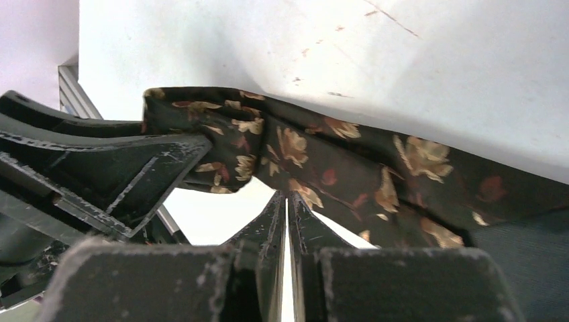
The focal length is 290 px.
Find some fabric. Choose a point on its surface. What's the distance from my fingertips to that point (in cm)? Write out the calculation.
Where the fingertips would meet: at (285, 196), depth ≈ 14.9 cm
Fabric: at (408, 190), depth ≈ 15.6 cm
Forward = object depth − fingertip depth = 15.6 − 14.9 = 0.7 cm
Right of the fingertips ≈ 6.7 cm
Down from the fingertips ≈ -0.2 cm
Straight-line distance = √(forward² + right² + down²) = √(0.7² + 6.7² + (-0.2)²) = 6.7 cm
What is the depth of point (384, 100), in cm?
16.1
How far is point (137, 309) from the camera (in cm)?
3.1
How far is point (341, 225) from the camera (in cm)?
19.2
